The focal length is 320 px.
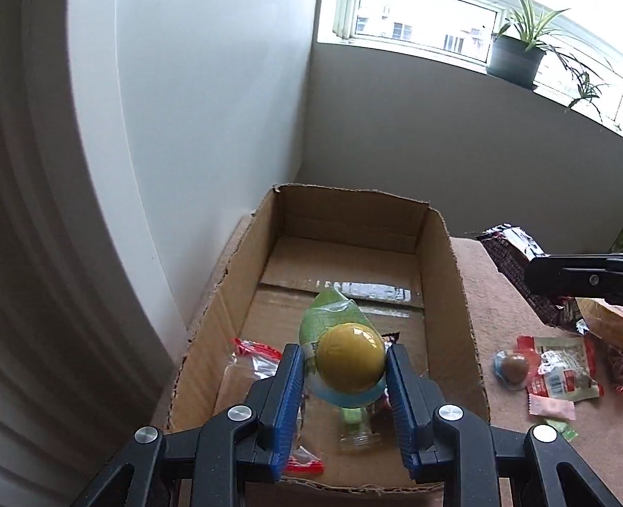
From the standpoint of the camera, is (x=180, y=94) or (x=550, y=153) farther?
(x=550, y=153)

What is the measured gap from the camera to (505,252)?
14.5cm

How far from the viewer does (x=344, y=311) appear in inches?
5.24

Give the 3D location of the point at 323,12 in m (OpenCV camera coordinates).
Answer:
(0.011, -0.580, 0.602)

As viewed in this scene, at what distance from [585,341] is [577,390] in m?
0.06

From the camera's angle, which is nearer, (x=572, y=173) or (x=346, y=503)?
(x=346, y=503)

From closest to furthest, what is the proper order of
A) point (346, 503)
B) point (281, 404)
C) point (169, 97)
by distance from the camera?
point (281, 404)
point (346, 503)
point (169, 97)

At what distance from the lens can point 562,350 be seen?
0.765 ft

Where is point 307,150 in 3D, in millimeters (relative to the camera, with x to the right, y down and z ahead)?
(-14, -265, 788)

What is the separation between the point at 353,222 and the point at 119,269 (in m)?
0.23

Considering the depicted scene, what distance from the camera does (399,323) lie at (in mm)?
263

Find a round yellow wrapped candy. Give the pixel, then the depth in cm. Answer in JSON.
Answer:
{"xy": [351, 355], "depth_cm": 11.0}

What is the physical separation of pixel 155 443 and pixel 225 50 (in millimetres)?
304

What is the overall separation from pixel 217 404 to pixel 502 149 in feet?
2.73

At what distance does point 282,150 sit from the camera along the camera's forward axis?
0.56m

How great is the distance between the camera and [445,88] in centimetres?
62.7

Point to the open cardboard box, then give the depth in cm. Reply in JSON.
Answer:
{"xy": [454, 290], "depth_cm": 22.4}

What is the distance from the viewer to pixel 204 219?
0.29 metres

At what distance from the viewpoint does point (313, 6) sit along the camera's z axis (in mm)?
539
